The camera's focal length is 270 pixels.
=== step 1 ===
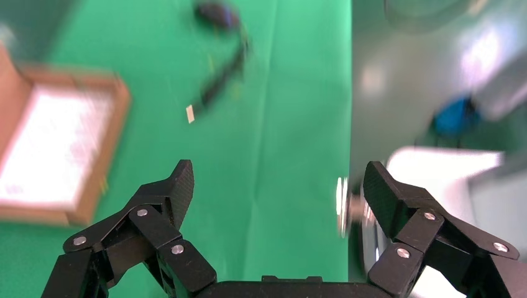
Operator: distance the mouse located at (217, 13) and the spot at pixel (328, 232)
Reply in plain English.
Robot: I get 20.9 inches.
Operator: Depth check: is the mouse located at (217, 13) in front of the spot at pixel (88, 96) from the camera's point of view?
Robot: no
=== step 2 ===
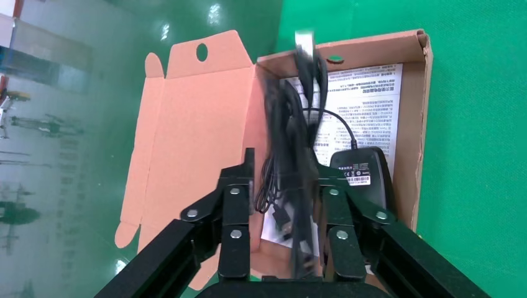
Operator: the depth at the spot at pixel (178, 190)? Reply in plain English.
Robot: 14.6 inches, roughly.
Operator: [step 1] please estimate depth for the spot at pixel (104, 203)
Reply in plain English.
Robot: Looks like 17.0 inches.
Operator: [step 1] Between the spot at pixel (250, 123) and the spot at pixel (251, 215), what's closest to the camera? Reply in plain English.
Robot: The spot at pixel (251, 215) is closer to the camera.
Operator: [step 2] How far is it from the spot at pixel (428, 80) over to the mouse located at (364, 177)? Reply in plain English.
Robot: I get 3.7 inches.
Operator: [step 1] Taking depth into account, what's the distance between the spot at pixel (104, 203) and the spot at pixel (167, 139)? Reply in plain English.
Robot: ~5.7 inches
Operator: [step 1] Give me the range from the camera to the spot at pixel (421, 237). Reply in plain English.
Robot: It's 3.7 inches away.
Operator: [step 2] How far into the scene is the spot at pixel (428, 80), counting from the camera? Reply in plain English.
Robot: About 8.6 inches.
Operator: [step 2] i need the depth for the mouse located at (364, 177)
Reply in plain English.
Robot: It's 9.3 inches away.
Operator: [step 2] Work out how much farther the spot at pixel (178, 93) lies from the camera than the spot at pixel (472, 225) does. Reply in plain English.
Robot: The gap is 7.7 inches.
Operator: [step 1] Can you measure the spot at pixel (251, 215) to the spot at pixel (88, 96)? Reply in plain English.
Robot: About 15.3 inches, straight-line.
